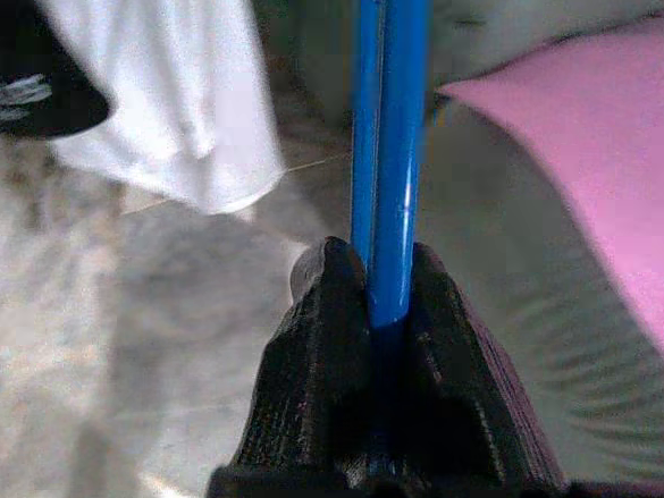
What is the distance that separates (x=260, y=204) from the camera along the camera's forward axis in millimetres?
885

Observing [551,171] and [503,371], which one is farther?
[551,171]

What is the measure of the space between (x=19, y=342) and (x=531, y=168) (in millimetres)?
797

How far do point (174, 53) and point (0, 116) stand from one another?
174 millimetres

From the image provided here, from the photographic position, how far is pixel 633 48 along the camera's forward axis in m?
0.470

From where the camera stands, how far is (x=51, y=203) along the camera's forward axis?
857 mm

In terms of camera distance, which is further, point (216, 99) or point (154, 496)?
point (154, 496)

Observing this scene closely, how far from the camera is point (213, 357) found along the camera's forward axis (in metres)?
0.751

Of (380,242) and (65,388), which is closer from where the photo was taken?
(380,242)

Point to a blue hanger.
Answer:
[391, 141]

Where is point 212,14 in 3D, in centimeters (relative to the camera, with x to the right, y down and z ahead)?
(-11.3, -22.3, 43.3)

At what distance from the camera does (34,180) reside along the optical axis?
0.873m

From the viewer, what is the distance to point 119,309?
777mm

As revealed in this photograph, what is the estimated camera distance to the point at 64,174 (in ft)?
2.898

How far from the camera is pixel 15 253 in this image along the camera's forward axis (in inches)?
31.89

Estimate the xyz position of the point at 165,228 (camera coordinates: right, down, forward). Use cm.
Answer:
(-31.1, -3.8, 85.0)

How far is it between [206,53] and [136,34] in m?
0.071

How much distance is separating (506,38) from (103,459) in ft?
2.477
